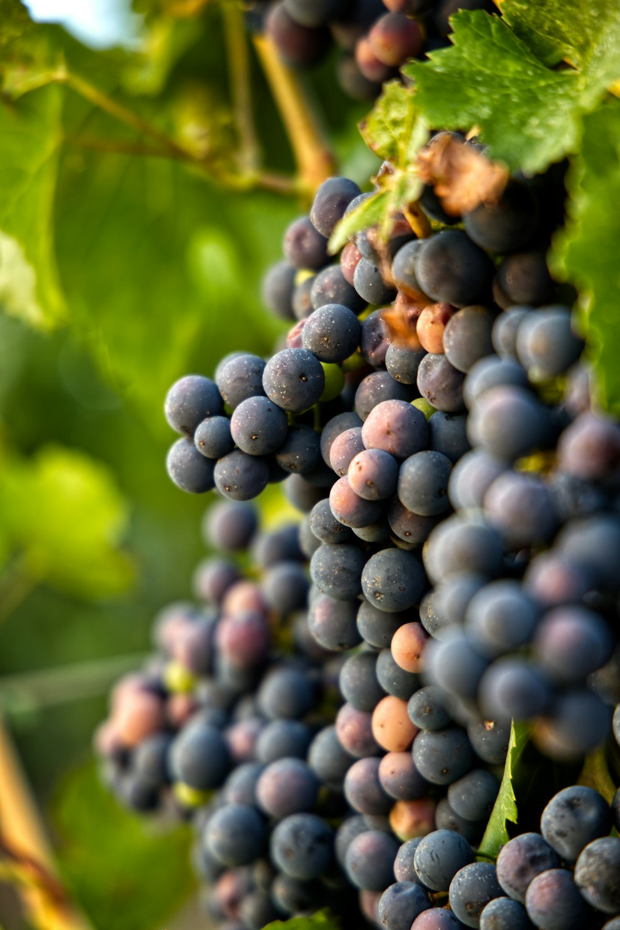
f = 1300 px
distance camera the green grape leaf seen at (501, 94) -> Roughly 9.6 in.
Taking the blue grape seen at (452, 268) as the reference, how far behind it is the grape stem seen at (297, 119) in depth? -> Roughly 6.0 in.
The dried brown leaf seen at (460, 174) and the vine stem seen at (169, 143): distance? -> Roughly 6.3 in.
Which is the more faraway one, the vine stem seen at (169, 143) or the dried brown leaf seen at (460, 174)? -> The vine stem.
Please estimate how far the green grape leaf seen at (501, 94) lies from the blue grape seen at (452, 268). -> Roughly 1.4 in.
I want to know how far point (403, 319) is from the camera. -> Roughly 10.0 in.
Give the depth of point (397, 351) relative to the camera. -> Roughly 10.0 in.
